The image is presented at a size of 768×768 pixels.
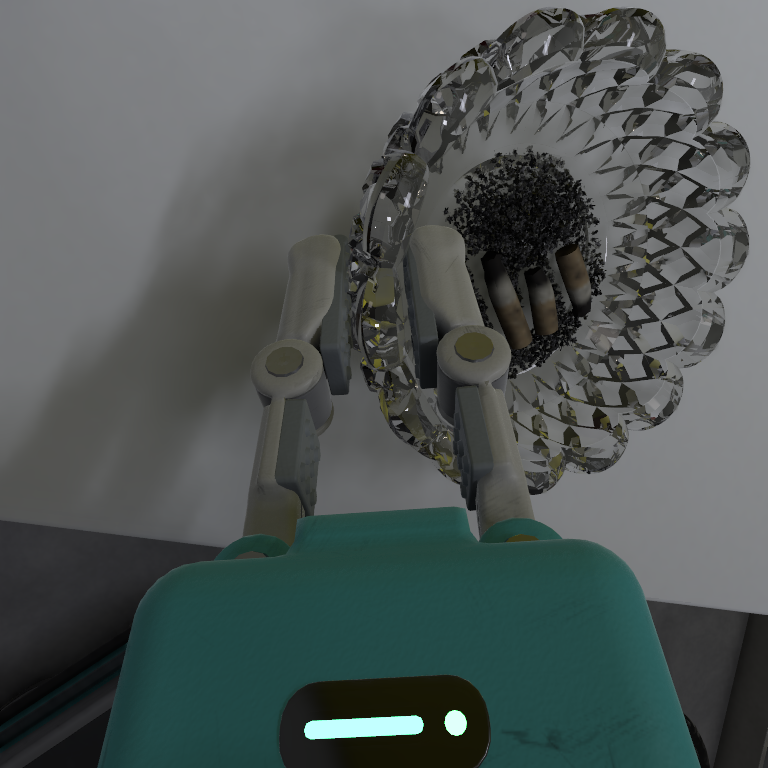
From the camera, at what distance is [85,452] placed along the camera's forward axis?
15.0cm

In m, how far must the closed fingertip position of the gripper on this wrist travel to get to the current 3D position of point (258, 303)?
0.05

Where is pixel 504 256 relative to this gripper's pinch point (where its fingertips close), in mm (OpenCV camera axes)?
(33, -13, 25)

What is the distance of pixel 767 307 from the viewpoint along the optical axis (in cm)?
20.4

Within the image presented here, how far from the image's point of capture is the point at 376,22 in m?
0.16

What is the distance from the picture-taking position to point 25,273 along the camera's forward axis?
0.14 meters

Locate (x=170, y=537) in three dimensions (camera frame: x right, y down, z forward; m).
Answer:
(-0.062, 0.044, 0.158)

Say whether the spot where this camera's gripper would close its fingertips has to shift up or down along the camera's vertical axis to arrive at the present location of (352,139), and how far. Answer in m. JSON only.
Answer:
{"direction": "up", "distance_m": 0.053}

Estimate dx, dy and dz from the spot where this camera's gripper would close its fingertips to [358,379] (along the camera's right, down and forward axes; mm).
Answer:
(-7, 19, 49)

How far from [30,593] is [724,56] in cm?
105.0

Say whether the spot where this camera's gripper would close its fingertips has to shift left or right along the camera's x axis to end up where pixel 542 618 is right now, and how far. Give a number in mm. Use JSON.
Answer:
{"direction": "right", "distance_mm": 17}

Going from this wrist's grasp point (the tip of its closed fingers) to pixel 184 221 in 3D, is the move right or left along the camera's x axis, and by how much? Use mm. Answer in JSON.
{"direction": "left", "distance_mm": 55}

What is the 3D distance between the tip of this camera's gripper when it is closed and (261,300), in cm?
5.4

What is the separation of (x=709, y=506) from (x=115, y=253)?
216 mm

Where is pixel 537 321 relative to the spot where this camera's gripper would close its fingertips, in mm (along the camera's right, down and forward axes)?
(43, 3, 32)

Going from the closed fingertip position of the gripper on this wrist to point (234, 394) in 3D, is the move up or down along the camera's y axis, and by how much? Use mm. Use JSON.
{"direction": "down", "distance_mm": 23}

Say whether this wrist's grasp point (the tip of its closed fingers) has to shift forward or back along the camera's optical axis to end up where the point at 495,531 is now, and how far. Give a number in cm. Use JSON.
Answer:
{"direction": "back", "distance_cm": 4.5}

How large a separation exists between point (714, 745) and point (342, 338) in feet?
5.07

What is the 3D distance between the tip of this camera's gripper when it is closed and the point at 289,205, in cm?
5.9

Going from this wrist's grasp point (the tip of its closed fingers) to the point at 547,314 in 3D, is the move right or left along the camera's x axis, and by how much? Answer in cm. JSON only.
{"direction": "right", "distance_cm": 4.6}
